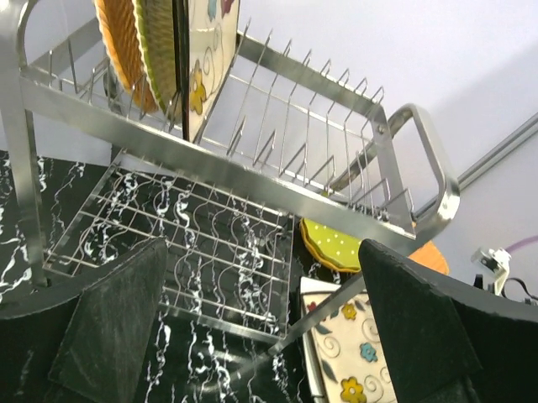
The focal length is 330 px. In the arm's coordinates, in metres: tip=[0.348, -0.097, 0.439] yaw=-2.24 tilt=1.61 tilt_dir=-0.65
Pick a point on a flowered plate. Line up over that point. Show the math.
Flowered plate: at (206, 59)
Spot straight below the gripper: below the image
Gap right in the image: about -0.051 m
Gap up in the image: about 0.247 m
Image right, in the arm's axes = (cos(yaw), sin(yaw)) = (cos(-2.24), sin(-2.24)) = (-0.620, -0.784)
Image up, in the arm's axes = (-sin(yaw), cos(yaw)) = (0.784, -0.620)
Move = gap right * image right + gap up * image up = -0.051 * (-0.620, -0.784) + 0.247 * (0.784, -0.620) = (0.225, -0.113) m
New position = tip + move = (0.348, -0.097) + (0.225, -0.113) = (0.573, -0.210) m
Distance to move = sqrt(0.225^2 + (-0.113)^2) = 0.252 m
Lined up before moving (within 0.02 m)? 0.252 >= 0.02, so no
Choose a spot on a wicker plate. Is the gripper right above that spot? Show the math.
Wicker plate: at (118, 43)
Spot straight below the gripper: below the image
Gap right in the image: about -0.118 m
Gap up in the image: about 0.180 m
Image right, in the arm's axes = (cos(yaw), sin(yaw)) = (cos(-2.24), sin(-2.24)) = (-0.620, -0.784)
Image up, in the arm's axes = (-sin(yaw), cos(yaw)) = (0.784, -0.620)
Move = gap right * image right + gap up * image up = -0.118 * (-0.620, -0.784) + 0.180 * (0.784, -0.620) = (0.214, -0.019) m
New position = tip + move = (0.348, -0.097) + (0.214, -0.019) = (0.562, -0.116) m
Distance to move = sqrt(0.214^2 + (-0.019)^2) = 0.215 m
Lined up (within 0.02 m)? 0.215 >= 0.02, so no
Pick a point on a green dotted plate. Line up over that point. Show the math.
Green dotted plate: at (155, 50)
Spot straight below the gripper: below the image
Gap right in the image: about -0.089 m
Gap up in the image: about 0.178 m
Image right, in the arm's axes = (cos(yaw), sin(yaw)) = (cos(-2.24), sin(-2.24)) = (-0.620, -0.784)
Image up, in the arm's axes = (-sin(yaw), cos(yaw)) = (0.784, -0.620)
Move = gap right * image right + gap up * image up = -0.089 * (-0.620, -0.784) + 0.178 * (0.784, -0.620) = (0.195, -0.041) m
New position = tip + move = (0.348, -0.097) + (0.195, -0.041) = (0.543, -0.138) m
Distance to move = sqrt(0.195^2 + (-0.041)^2) = 0.199 m
Lined up before moving (within 0.02 m)? 0.199 >= 0.02, so no
